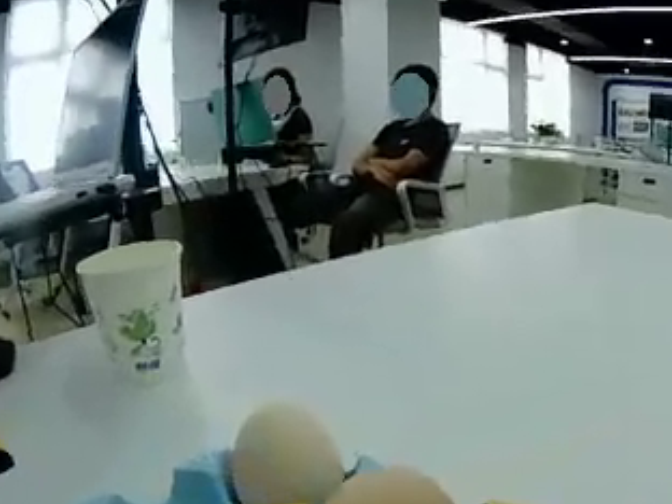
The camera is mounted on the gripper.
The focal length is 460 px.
Of the paler egg @ (285,457) and the white table @ (625,386), the camera is closer to the paler egg.
The distance from the paler egg @ (285,457) to the white table @ (625,386) is 8.9 in.
The distance from the point at (530,313) to the point at (76,343) is 15.8 in.
In camera coordinates, the point at (595,63) has a depth of 228.6 in.
The point at (530,313) appears at a camera distance of 14.3 in.
In this image, the depth of the point at (186,315) is roughly 16.1 in.
A straight line from the point at (578,227) to the point at (649,78) would be 275.7 in long.
